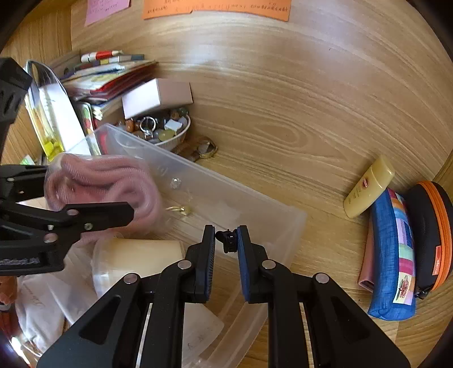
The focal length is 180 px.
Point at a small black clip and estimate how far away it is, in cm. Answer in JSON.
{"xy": [228, 241], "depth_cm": 12.0}
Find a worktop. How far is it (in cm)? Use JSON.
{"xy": [283, 113], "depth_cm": 20.3}
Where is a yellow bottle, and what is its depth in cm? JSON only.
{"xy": [368, 187], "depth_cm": 17.2}
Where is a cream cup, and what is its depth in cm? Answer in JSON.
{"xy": [136, 258], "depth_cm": 10.0}
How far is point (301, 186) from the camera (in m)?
0.246
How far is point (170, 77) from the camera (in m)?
0.218
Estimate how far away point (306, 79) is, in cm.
16.1
